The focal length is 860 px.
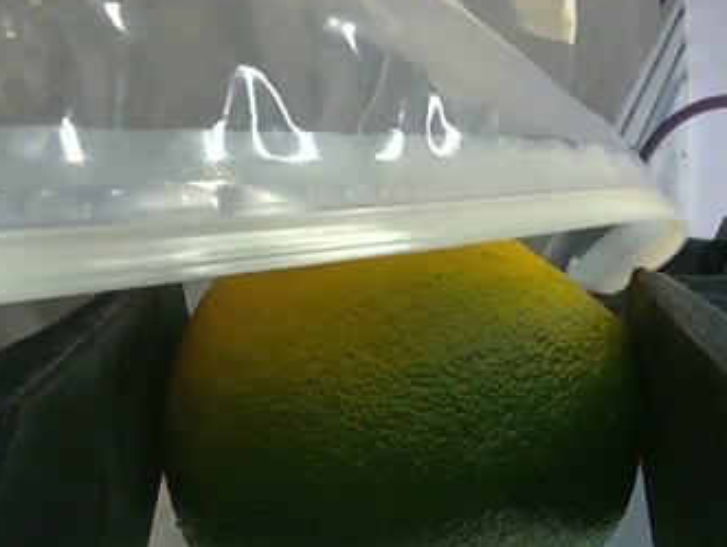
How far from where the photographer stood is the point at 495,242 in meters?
0.126

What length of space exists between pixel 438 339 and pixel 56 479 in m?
0.047

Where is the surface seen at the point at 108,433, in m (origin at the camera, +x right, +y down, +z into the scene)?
(-0.032, 0.020, 0.113)

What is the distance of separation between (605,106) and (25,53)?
39.7cm

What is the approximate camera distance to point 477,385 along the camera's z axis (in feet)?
0.359

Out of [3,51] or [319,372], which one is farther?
[3,51]

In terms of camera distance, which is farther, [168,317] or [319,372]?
[168,317]

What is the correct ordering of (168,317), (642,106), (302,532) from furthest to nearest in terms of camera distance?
(642,106) > (168,317) > (302,532)

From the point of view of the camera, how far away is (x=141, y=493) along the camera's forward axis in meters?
0.128

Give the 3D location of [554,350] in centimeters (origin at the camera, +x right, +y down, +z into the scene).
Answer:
(2.5, 1.0, 11.5)

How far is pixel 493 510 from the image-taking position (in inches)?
4.26

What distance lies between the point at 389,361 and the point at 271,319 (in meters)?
0.017

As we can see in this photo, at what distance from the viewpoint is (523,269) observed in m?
0.122

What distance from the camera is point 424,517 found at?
0.106 metres

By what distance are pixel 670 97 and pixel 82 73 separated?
58.0 centimetres

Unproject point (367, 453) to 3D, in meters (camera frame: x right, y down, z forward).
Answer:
(0.001, 0.021, 0.106)

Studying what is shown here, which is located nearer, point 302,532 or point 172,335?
point 302,532

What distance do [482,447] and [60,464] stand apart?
49 millimetres

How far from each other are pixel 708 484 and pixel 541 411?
0.021 meters

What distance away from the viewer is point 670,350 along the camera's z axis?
0.378ft

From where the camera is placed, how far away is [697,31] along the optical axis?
26.21 inches

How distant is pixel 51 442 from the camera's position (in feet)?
0.314

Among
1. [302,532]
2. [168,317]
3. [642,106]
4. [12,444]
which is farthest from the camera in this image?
[642,106]
